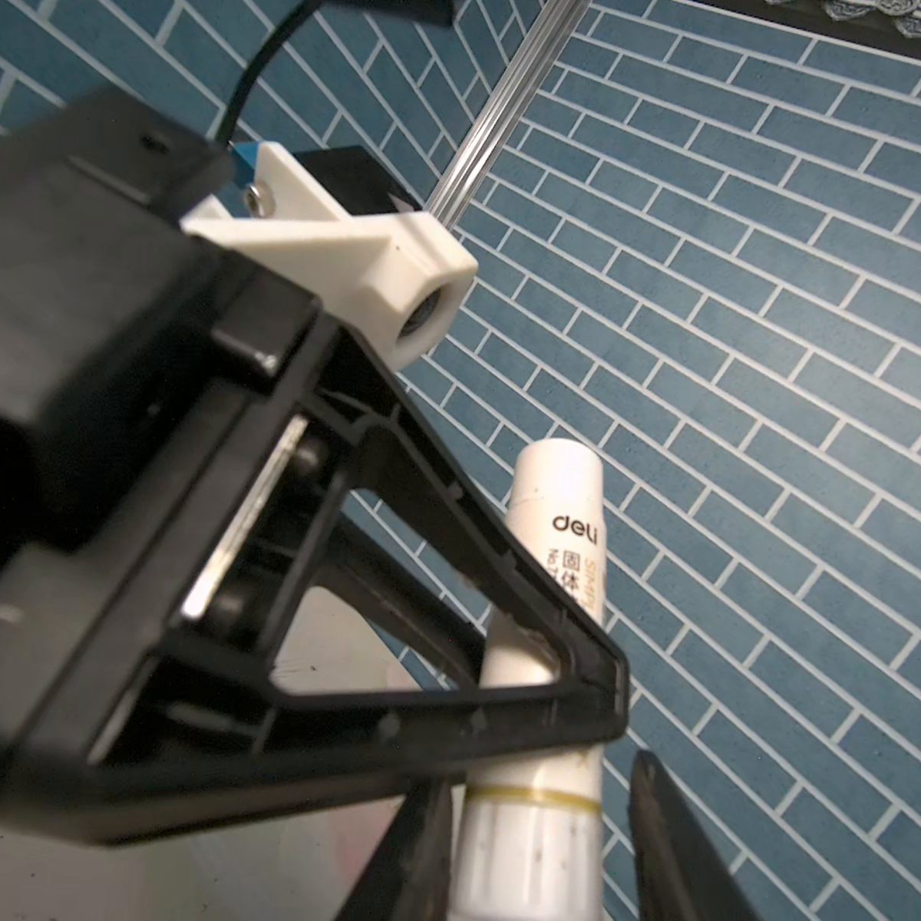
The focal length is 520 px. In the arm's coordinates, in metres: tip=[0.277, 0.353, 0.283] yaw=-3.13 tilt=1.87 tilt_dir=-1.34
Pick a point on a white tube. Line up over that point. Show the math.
White tube: at (529, 852)
Going straight down, the gripper lands at: (528, 779)
Error right in the image ≈ 0.002 m
Error up in the image ≈ -0.013 m
Image right, in the arm's axes = (cos(yaw), sin(yaw)) = (cos(-3.13), sin(-3.13)) = (-1.000, -0.012)
Image up, in the arm's axes = (-sin(yaw), cos(yaw)) = (0.012, -1.000)
Move = error right × image right + error up × image up = 0.002 × (-1.000, -0.012) + (-0.013) × (0.012, -1.000) = (-0.002, 0.013) m
Goal = tip + move = (0.277, 0.353) + (-0.002, 0.013) = (0.275, 0.366) m
Distance to move = √((-0.002)² + 0.013²) = 0.013 m
Lined up to begin with (within 0.02 m)? 0.013 < 0.02, so yes
